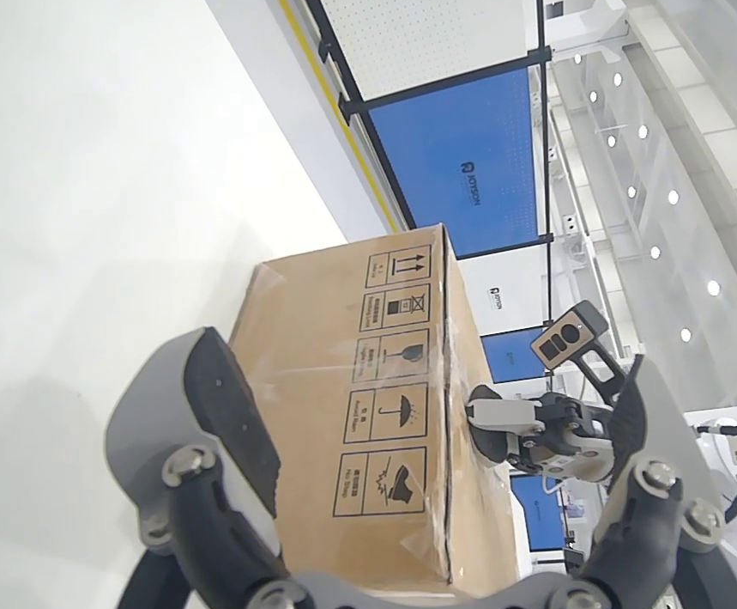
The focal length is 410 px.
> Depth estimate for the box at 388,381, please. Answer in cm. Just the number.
23.8
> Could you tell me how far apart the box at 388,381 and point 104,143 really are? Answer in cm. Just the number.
21.1
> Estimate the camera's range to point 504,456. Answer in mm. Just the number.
295
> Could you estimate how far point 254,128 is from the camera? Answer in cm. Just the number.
39.8
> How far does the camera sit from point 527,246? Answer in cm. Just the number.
322.6
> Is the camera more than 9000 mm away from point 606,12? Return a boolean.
False
